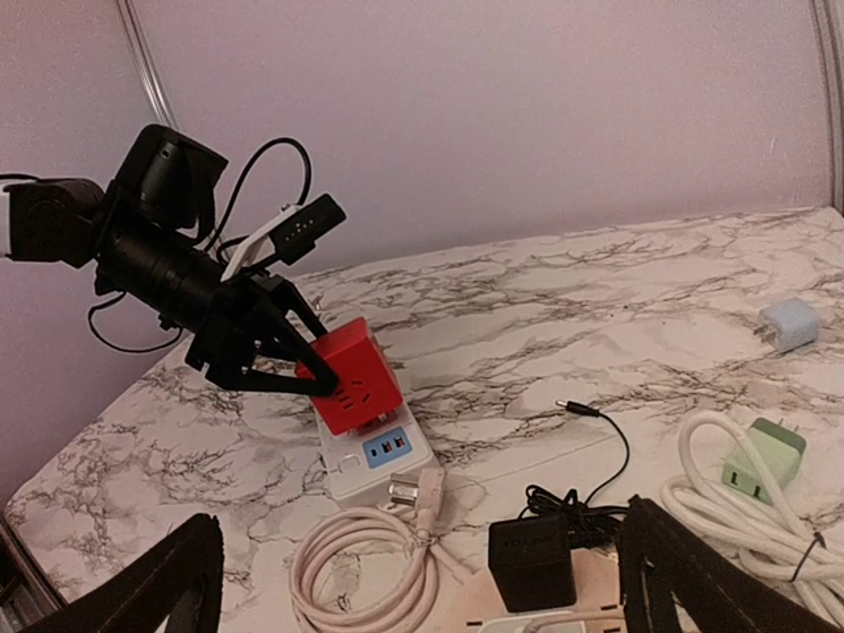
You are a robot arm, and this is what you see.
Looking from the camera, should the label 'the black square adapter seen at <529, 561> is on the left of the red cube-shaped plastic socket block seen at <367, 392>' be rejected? yes
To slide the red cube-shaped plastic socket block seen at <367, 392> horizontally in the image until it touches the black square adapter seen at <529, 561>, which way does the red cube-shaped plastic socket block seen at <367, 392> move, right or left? right
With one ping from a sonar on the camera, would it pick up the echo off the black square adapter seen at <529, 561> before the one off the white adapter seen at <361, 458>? yes
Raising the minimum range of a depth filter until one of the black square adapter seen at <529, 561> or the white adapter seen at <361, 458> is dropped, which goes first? the black square adapter
